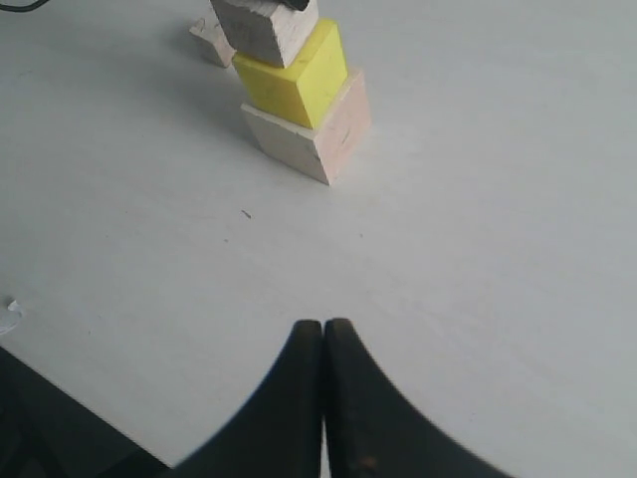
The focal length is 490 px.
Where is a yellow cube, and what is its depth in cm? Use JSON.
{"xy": [297, 94], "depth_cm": 36.4}
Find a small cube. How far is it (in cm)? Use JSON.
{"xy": [317, 153], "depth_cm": 41.8}
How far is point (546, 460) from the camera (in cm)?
34.2
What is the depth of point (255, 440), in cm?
6.9
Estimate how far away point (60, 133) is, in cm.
56.8
